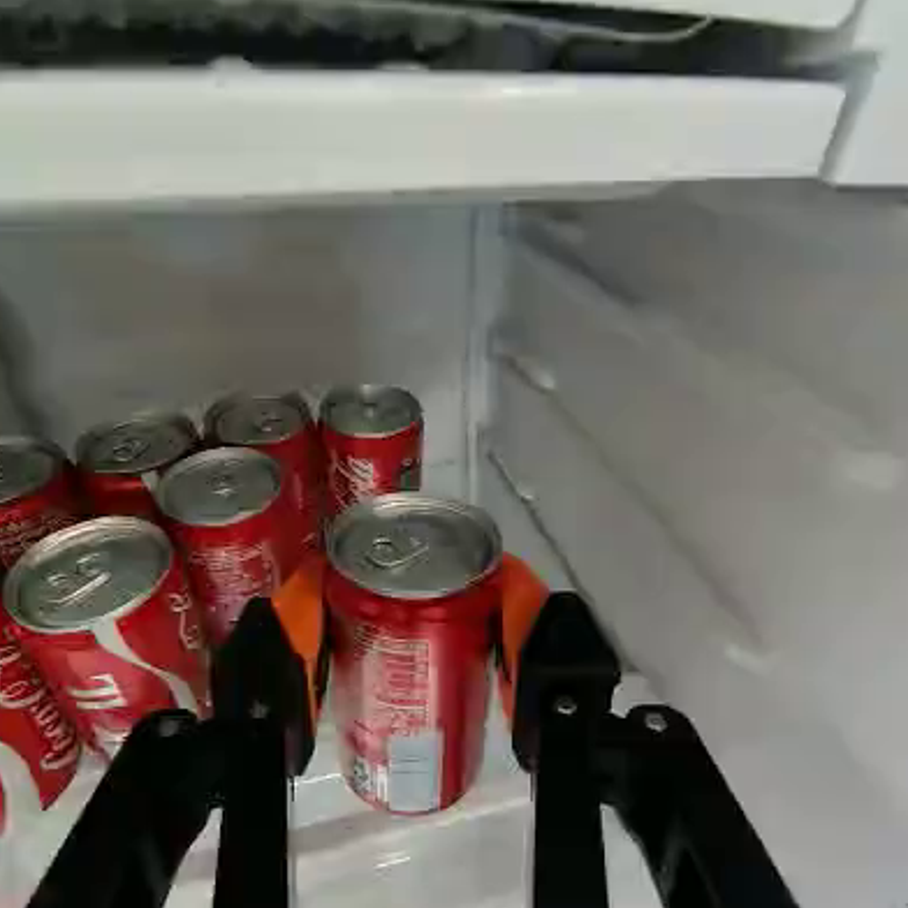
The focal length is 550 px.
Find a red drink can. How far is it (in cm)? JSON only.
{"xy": [415, 557], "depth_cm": 18.0}
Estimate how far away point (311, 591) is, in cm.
17.0
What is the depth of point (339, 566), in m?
0.179
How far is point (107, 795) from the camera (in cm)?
10.6
